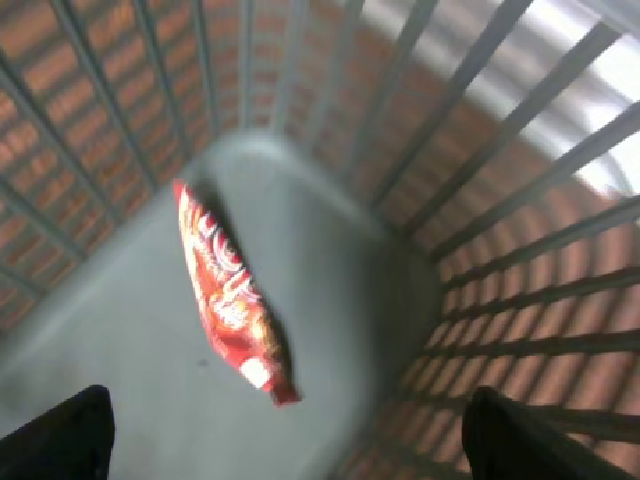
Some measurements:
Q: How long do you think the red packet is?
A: Maybe 15.2 cm.
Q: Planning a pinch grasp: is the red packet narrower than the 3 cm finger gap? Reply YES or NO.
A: NO
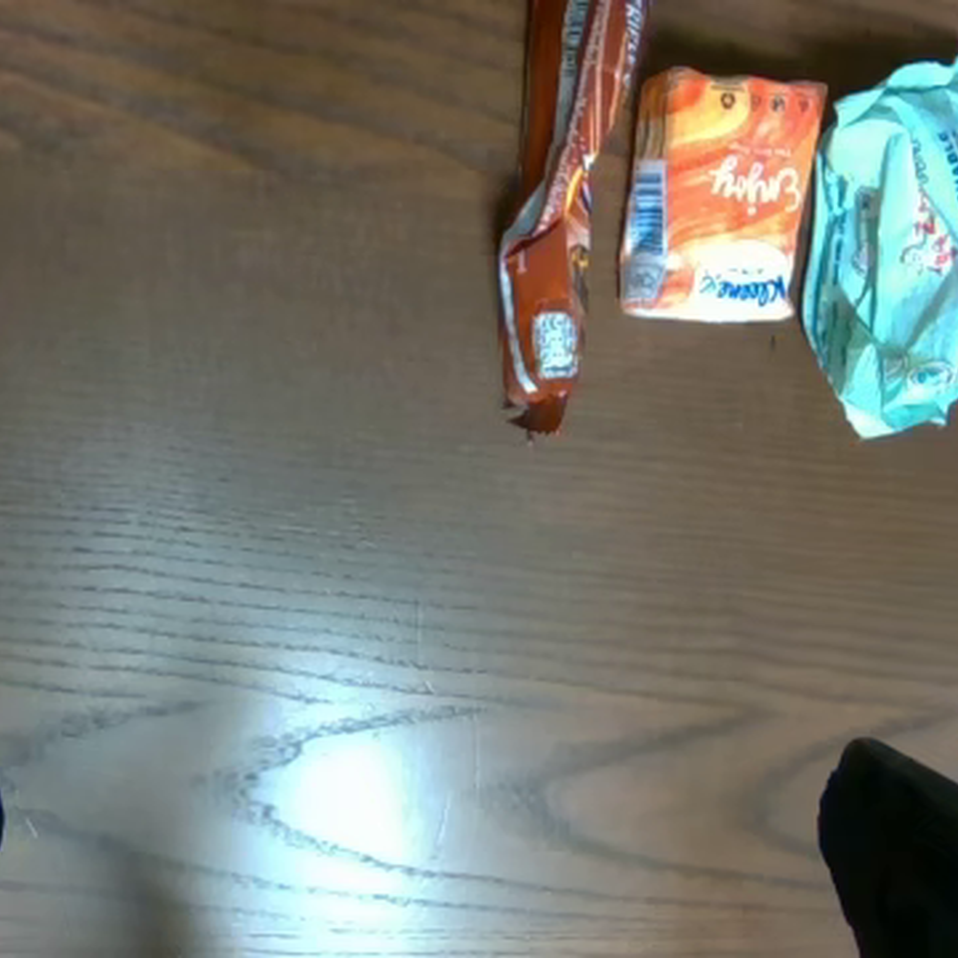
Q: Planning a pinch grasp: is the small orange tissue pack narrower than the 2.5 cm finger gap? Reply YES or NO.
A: NO
